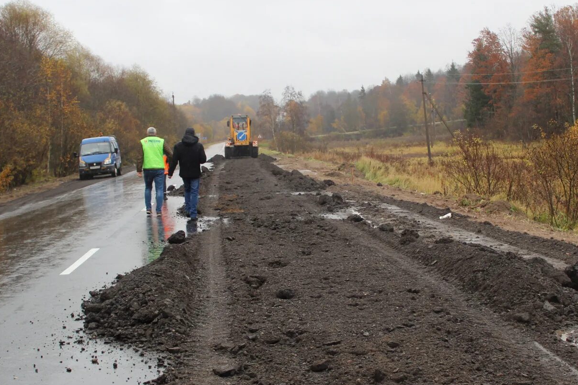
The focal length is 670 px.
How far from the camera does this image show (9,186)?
30.4 m

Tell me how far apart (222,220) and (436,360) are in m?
9.98

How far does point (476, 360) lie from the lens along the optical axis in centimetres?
532

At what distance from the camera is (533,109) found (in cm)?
6550

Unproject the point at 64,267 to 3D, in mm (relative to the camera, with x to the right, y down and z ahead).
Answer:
(-3450, 1159, 10375)

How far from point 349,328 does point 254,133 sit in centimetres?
5368

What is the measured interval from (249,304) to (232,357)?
1.77 m

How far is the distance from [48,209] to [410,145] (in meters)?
63.9

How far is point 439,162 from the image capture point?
123 feet

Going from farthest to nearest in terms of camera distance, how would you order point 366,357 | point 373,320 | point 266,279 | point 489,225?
point 489,225 → point 266,279 → point 373,320 → point 366,357

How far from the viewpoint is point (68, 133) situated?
42318 millimetres

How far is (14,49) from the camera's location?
37676mm

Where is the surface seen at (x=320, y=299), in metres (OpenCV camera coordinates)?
(0.36, 1.22, 7.56)

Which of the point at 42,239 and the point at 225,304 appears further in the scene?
the point at 42,239

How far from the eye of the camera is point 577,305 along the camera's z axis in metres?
6.79

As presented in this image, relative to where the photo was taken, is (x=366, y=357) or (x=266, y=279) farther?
(x=266, y=279)

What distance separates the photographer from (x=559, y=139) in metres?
15.7

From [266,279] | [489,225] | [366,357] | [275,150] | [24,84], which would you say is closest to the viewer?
[366,357]

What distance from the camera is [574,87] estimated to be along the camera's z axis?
6202 cm

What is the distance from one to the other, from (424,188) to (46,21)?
151 feet

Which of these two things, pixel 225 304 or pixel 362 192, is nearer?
pixel 225 304

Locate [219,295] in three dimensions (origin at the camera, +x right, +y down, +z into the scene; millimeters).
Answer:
(-831, 1248, 8036)

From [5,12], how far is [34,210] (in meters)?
40.0
